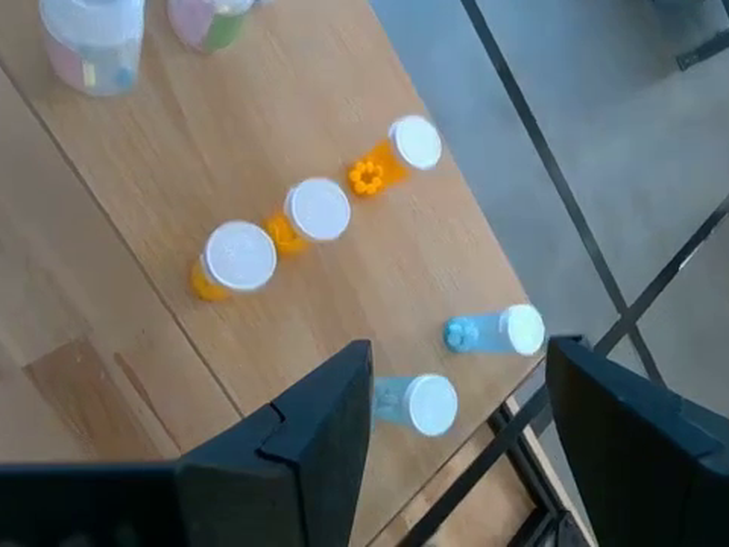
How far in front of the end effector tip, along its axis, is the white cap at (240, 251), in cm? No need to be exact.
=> 8 centimetres.
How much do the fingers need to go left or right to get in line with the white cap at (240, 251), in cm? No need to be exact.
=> 8 centimetres left.
